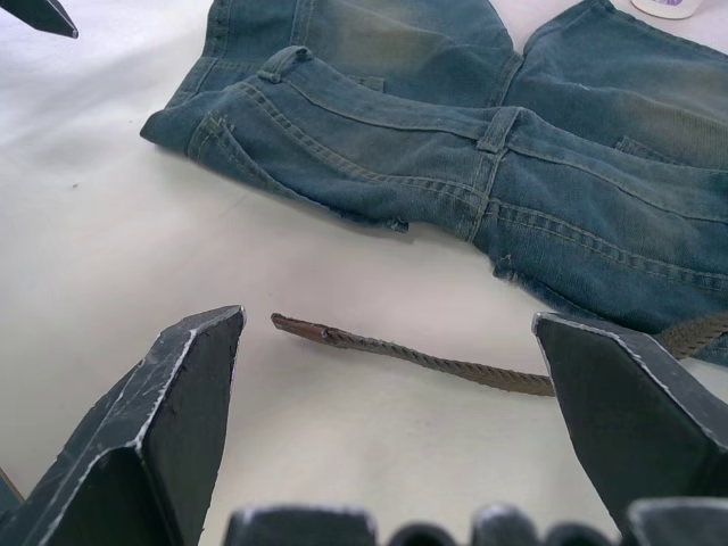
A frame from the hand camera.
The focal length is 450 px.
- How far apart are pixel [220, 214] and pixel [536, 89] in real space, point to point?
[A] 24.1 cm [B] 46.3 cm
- A
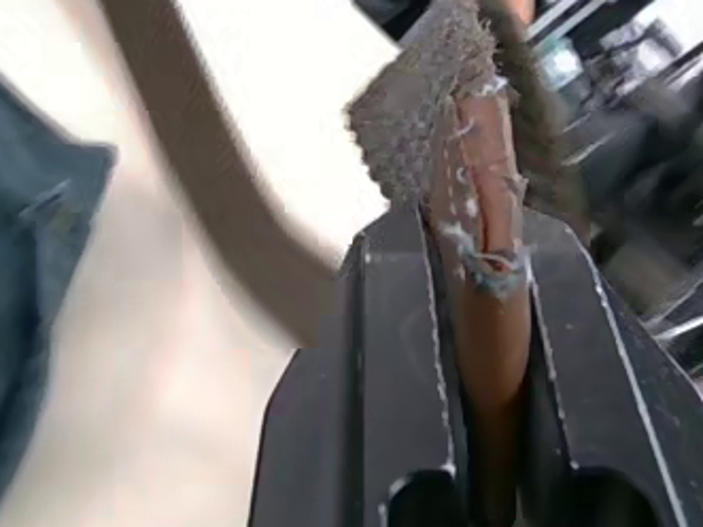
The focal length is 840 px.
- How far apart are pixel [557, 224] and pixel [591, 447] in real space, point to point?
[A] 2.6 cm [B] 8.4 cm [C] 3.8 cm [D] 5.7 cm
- A
